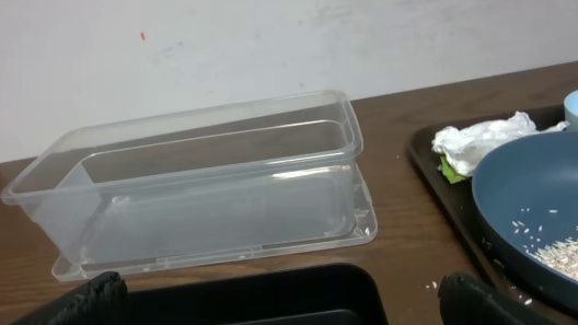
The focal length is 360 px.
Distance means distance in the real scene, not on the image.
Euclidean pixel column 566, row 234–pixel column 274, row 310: 243 mm
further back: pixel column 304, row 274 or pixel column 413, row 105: Pixel column 413, row 105
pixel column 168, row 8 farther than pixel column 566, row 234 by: 235 mm
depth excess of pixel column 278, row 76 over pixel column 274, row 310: 315 mm
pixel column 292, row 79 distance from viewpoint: 587 mm
